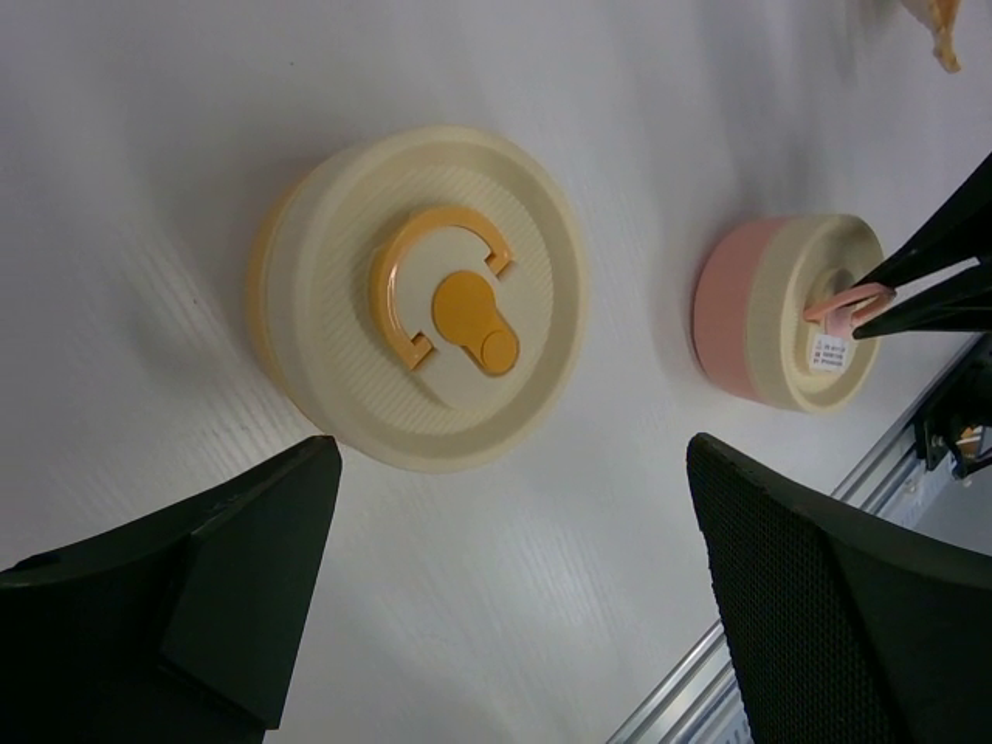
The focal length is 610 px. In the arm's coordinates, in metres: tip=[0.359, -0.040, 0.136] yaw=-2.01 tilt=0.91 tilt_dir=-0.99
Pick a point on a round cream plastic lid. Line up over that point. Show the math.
Round cream plastic lid: at (425, 267)
Spot straight below the gripper: (406, 410)
Error right in the image ≈ 0.005 m
Error up in the image ≈ 0.046 m
Image right, in the arm's axes = (cos(yaw), sin(yaw)) = (cos(-2.01), sin(-2.01)) = (-0.425, -0.905)
Image up, in the arm's axes = (-sin(yaw), cos(yaw)) = (0.905, -0.425)
Move = error right × image right + error up × image up = 0.005 × (-0.425, -0.905) + 0.046 × (0.905, -0.425) = (0.040, -0.024) m
Target = tip + move = (0.359, -0.040) + (0.040, -0.024) = (0.399, -0.064) m
Distance to move = √(0.040² + (-0.024)²) = 0.047 m
Already lined up (within 0.02 m)? 0.047 ≥ 0.02, so no
